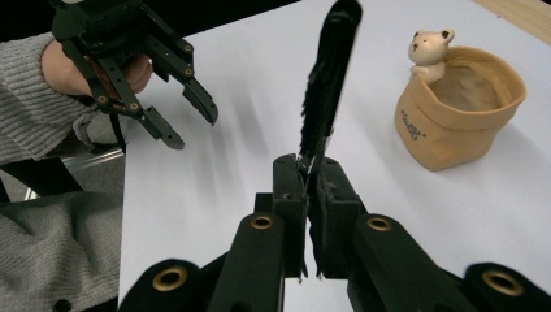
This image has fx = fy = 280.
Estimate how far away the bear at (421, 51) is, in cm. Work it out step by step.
True span ≈ 2.6 cm
Opposite edges: (408, 48), (443, 57)
Span in the image = √((443 − 408)² + (57 − 48)²) = 36 px
Depth = focal length × true span / span in the image = 280 × 2.6 / 36 = 20.2 cm
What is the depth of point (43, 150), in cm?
32.9
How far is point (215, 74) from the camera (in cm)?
40.0
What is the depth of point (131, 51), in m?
0.24
